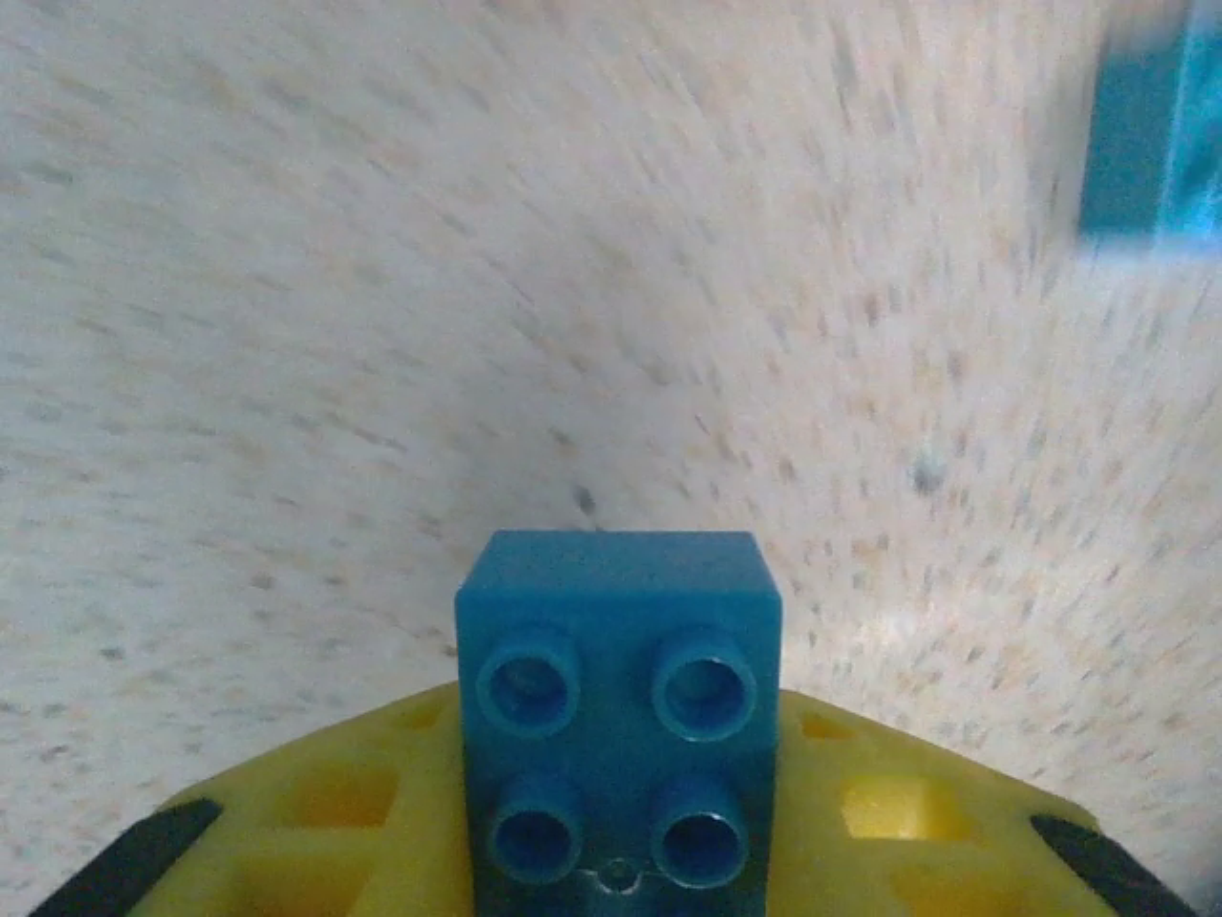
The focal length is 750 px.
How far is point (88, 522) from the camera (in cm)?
13.9
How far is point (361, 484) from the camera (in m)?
0.14
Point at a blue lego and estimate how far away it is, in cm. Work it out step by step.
Pixel: (621, 650)
Edge pixels: (464, 724), (778, 724)
Span in the image = 778 - 464 = 314 px
Actual span ≈ 3.0 cm
Distance = focal length × actual span / span in the image = 750 × 3.0 / 314 = 7.2 cm
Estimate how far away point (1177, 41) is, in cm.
10.6
